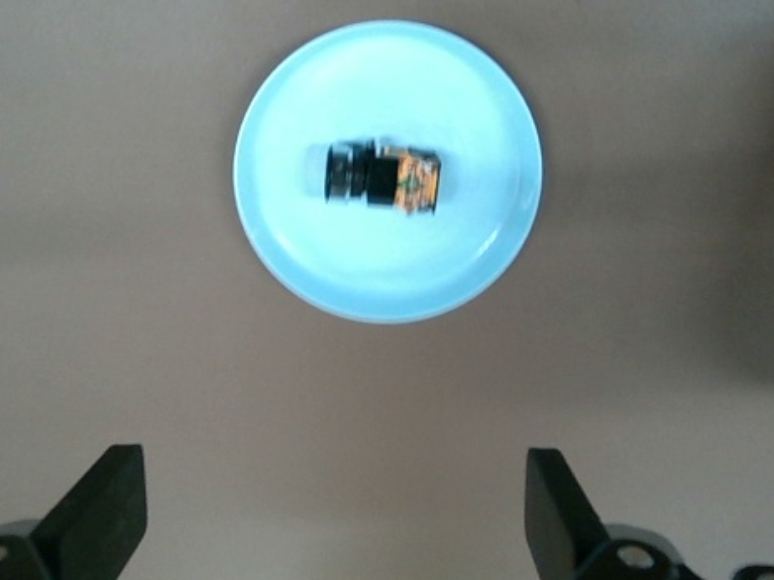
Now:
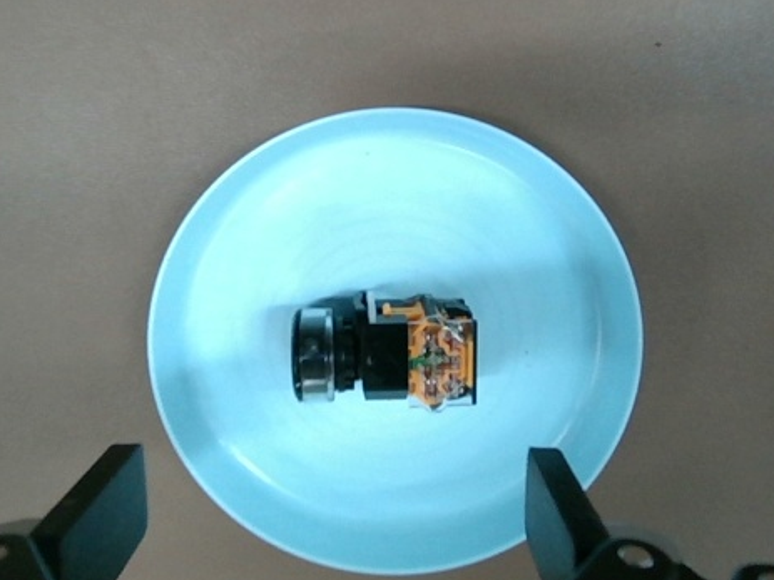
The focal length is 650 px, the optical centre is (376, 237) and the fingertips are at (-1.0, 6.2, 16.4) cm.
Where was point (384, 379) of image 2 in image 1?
[381, 192]
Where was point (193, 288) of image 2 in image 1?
[262, 126]
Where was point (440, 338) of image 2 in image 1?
[417, 171]
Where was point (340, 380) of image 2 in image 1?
[353, 190]
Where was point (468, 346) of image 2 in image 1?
[434, 179]
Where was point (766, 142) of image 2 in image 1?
[638, 73]
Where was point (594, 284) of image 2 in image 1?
[516, 152]
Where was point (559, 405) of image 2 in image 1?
[486, 223]
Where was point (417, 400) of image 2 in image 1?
[399, 208]
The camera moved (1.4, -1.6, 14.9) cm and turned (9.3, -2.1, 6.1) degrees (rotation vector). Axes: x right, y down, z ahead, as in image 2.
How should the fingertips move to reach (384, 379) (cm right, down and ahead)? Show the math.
In image 1: (381, 192)
Lens distortion: small
Without the rotation = (381, 192) rotated by (-9.3, 2.1, -6.1) degrees = (406, 296)
Disparity in y = 296 - 379 = -83 px
Pixels from centre = 296 - 237 = 59 px
Depth = (focal length * move down - pixels from centre * move ahead) / disparity = (650 * (-1.6) - 59 * 14.9) / (-83) = (-1040 - 879.1) / (-83) = -1919.1 / (-83) = 23.1 cm
Right of the camera = (x - centre x) * depth / focal length = (384 - 376) * 23.1 / 650 = 0.3 cm
Down from the camera = (y - centre y) * depth / focal length = (379 - 237) * 23.1 / 650 = 5.0 cm
Offset = (right, down, depth) - fingertips = (0.3, 5.0, 23.1) - (-1.0, 6.2, 16.4) = (1.3, -1.2, 6.7) cm
Between the fingers? no
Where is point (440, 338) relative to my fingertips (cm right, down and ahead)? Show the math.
In image 1: (417, 171)
Lens distortion: small
Without the rotation = (417, 171) rotated by (-9.3, 2.1, -6.1) degrees = (439, 271)
Disparity in y = 271 - 338 = -67 px
Pixels from centre = 271 - 237 = 34 px
Depth = (focal length * move down - pixels from centre * move ahead) / disparity = (650 * (-1.6) - 34 * 14.9) / (-67) = (-1040 - 506.6) / (-67) = -1546.6 / (-67) = 23.1 cm
Right of the camera = (x - centre x) * depth / focal length = (440 - 376) * 23.1 / 650 = 2.3 cm
Down from the camera = (y - centre y) * depth / focal length = (338 - 237) * 23.1 / 650 = 3.6 cm
Offset = (right, down, depth) - fingertips = (2.3, 3.6, 23.1) - (-1.0, 6.2, 16.4) = (3.3, -2.6, 6.7) cm
Between the fingers? no
